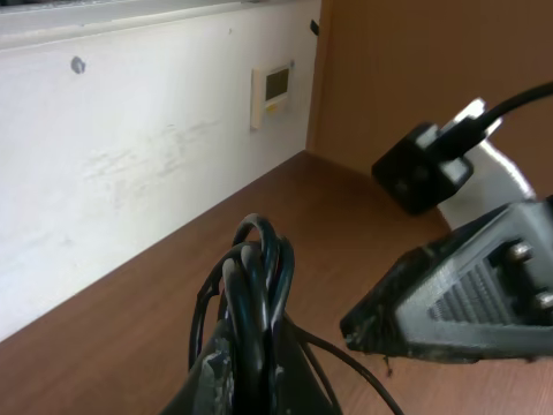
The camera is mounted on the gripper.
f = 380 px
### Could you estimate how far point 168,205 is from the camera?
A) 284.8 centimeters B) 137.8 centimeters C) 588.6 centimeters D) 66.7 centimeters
D) 66.7 centimeters

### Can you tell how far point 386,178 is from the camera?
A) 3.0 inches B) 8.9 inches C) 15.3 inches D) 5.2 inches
B) 8.9 inches

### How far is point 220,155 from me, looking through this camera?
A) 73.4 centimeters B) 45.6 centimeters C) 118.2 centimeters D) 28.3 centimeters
A) 73.4 centimeters

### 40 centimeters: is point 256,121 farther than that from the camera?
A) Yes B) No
A) Yes

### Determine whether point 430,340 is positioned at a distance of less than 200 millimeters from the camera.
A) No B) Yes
B) Yes

